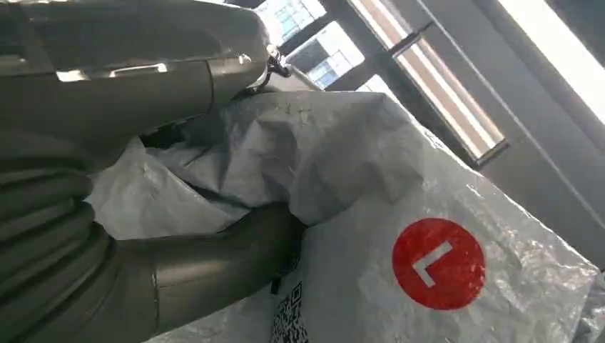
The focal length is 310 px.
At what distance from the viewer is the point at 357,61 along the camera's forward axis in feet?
7.87

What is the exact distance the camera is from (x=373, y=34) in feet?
7.75

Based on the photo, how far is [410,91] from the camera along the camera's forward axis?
2323 mm

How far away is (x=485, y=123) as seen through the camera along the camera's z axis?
2.31 meters

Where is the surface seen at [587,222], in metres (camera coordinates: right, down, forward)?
(2.021, 0.360, 2.174)

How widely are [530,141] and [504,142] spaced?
0.20 metres

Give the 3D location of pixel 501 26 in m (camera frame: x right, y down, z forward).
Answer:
(1.436, -1.074, 2.224)

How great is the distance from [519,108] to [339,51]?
1405 mm

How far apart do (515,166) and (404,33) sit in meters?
1.31

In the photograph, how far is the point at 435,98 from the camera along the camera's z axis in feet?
7.82

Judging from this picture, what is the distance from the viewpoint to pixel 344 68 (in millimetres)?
2413

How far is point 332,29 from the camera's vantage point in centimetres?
242.8

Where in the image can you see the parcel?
(399,236)

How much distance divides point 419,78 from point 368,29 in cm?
55.0

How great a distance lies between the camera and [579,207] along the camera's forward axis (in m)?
2.19
